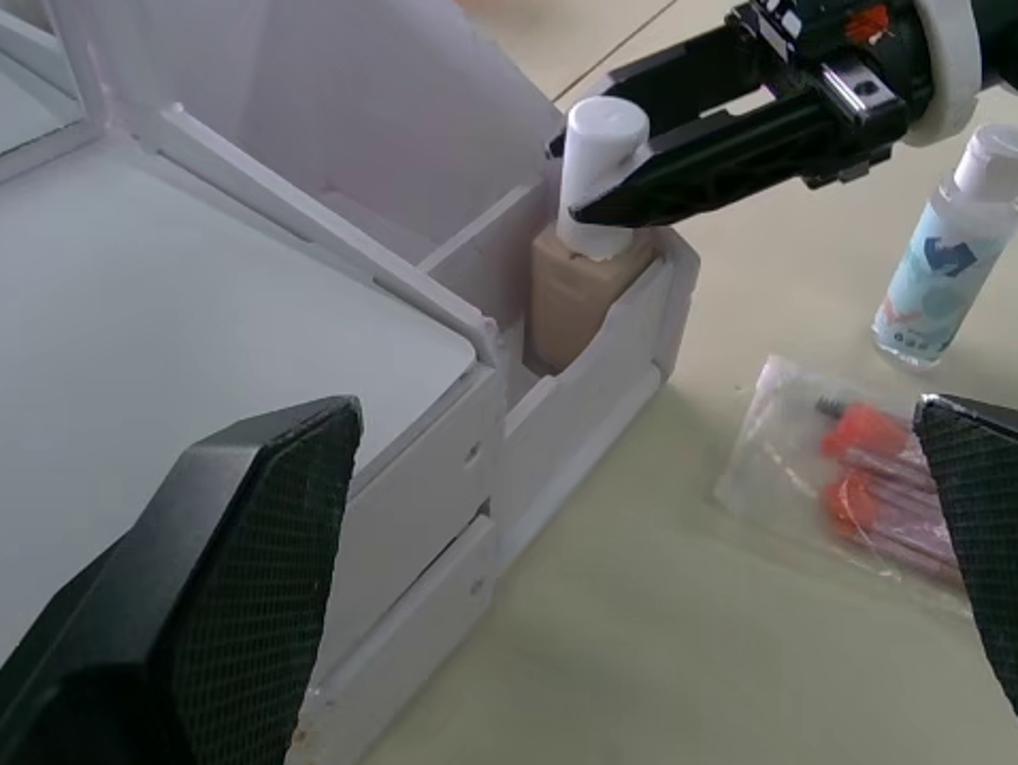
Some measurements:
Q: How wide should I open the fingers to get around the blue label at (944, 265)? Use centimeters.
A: 2.9 cm.
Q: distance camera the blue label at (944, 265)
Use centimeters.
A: 31.2 cm.
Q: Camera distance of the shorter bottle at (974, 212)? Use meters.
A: 0.296 m.
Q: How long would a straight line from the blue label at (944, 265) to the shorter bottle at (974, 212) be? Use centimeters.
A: 2.4 cm.
